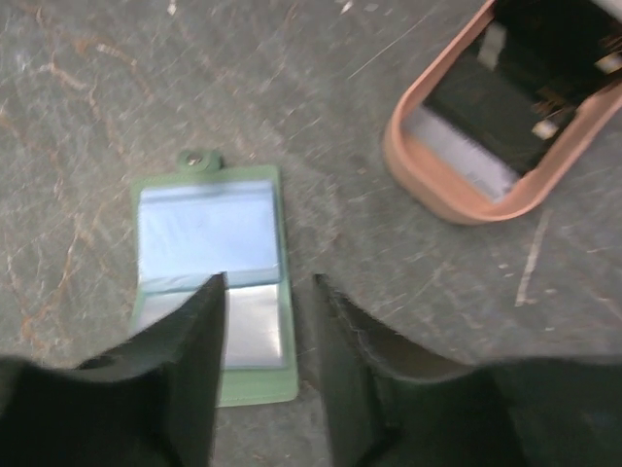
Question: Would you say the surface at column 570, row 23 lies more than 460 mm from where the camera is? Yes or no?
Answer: No.

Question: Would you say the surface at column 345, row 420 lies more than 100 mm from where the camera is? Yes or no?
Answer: No.

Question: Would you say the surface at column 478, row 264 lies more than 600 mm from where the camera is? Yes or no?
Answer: No.

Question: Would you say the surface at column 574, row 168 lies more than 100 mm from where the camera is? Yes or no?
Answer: Yes.

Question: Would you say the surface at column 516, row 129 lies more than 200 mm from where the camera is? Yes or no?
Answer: Yes.

